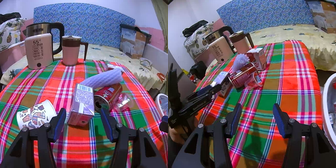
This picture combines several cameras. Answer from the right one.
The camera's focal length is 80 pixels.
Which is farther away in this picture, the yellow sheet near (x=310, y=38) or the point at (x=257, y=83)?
I'd go with the yellow sheet near (x=310, y=38).
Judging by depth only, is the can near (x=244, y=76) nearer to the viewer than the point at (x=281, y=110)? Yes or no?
No.
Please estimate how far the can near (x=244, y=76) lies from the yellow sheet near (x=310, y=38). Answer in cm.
It's about 70.3 centimetres.
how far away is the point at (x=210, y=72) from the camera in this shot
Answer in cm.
That's 47.0 centimetres.
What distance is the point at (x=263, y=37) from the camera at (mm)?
It's about 843 millimetres away.
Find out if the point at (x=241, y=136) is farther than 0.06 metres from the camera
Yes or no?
Yes.
